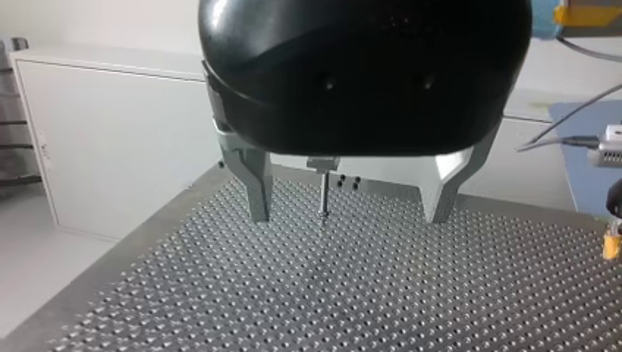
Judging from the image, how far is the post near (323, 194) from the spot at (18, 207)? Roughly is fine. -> approx. 1.84 m
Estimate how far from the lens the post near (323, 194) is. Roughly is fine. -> approx. 0.72 m
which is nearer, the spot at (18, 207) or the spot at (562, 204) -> the spot at (562, 204)
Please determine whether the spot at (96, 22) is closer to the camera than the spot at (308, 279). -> no
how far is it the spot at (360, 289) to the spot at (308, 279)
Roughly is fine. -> approx. 0.07 m
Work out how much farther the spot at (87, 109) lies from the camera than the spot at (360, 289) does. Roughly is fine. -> approx. 0.93 m
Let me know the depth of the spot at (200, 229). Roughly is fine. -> approx. 0.67 m
